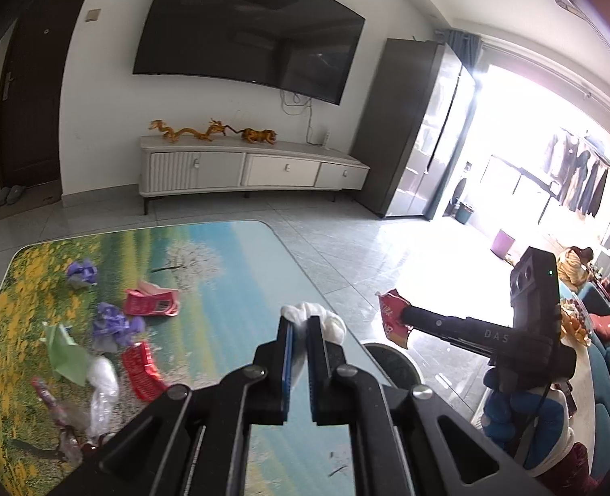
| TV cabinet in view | yep |
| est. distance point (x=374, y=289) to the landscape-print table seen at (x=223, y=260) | 1.01 m |
